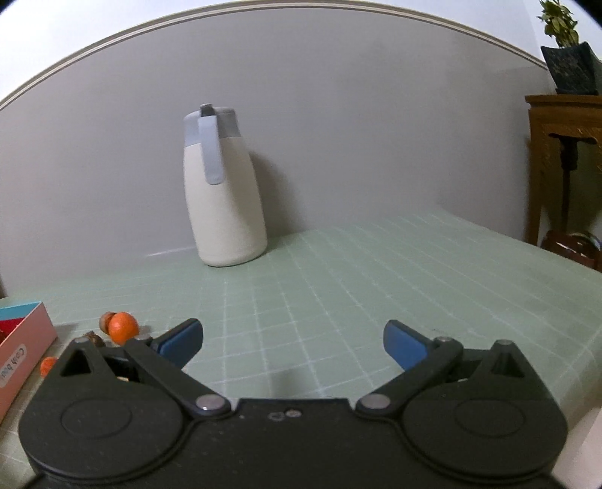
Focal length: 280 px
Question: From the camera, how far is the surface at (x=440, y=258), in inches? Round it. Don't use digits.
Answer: fourteen inches

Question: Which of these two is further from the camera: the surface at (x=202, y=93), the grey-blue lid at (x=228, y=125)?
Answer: the surface at (x=202, y=93)

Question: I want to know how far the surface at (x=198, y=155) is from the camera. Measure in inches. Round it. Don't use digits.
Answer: sixteen inches

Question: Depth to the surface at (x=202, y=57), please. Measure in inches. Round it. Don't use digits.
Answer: eighteen inches

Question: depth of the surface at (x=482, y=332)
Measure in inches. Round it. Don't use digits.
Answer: eight inches

